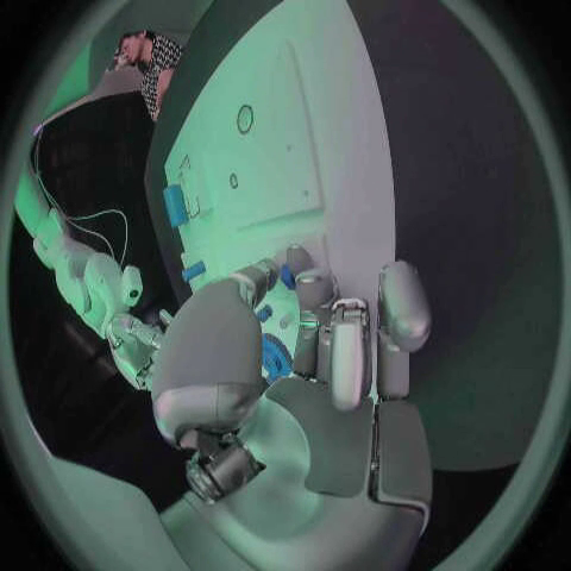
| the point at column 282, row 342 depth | 196 millimetres |
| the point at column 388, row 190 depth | 85 millimetres |
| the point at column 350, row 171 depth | 93 millimetres |
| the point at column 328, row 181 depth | 104 millimetres |
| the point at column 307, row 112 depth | 90 millimetres |
